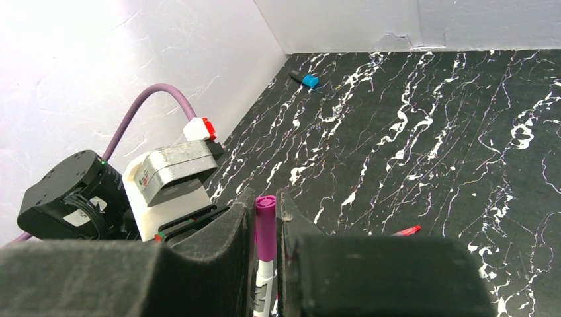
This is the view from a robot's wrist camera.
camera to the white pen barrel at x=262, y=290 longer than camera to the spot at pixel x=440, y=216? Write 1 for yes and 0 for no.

0

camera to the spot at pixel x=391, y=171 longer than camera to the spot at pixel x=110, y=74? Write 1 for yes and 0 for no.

0

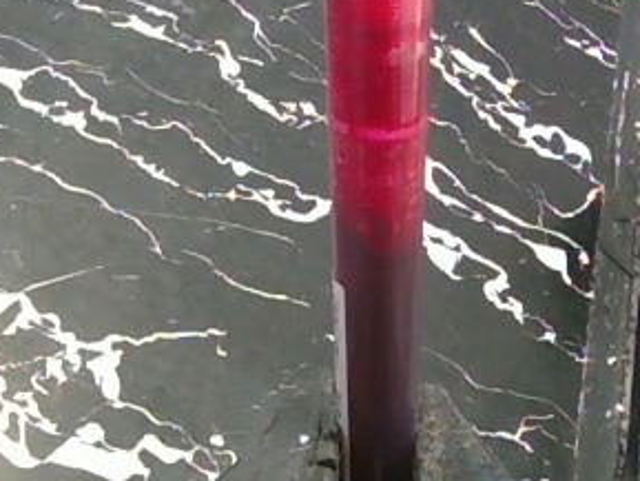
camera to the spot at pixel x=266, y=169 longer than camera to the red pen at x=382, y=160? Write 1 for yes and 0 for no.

1

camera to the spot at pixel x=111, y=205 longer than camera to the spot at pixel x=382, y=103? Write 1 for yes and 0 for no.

1

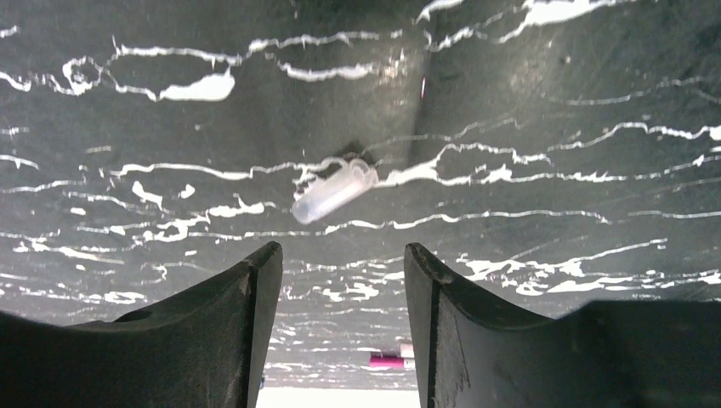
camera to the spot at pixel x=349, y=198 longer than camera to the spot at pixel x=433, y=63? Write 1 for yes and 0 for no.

1

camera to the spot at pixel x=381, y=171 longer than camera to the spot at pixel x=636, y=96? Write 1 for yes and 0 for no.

1

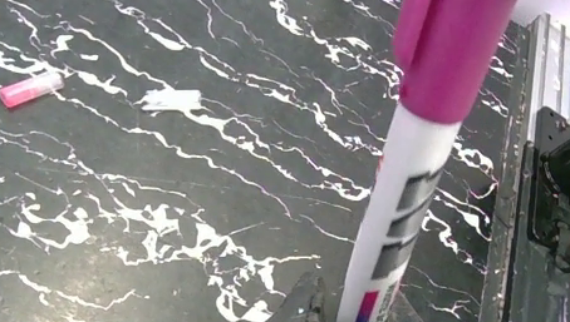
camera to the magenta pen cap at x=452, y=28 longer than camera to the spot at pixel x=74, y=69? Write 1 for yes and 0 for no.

0

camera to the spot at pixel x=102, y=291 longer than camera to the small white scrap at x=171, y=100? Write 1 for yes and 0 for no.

0

